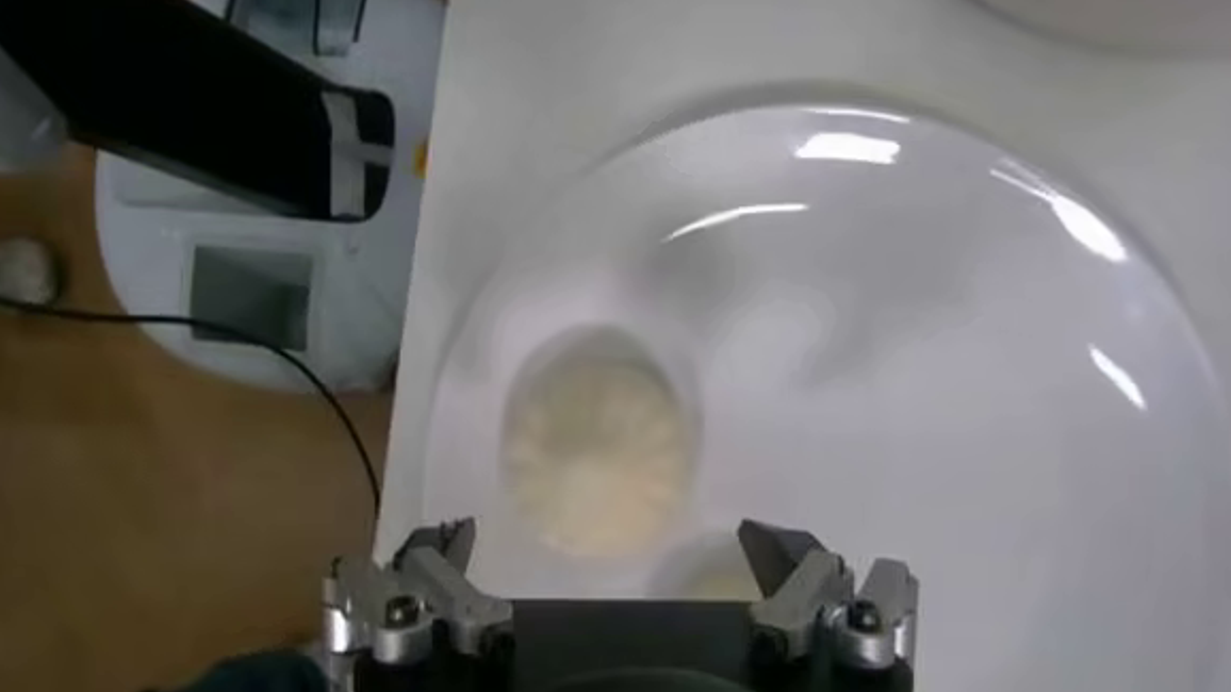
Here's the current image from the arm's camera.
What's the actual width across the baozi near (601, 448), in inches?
The baozi near (601, 448): about 3.4 inches.
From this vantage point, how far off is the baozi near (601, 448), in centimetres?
Roughly 31.1 centimetres.
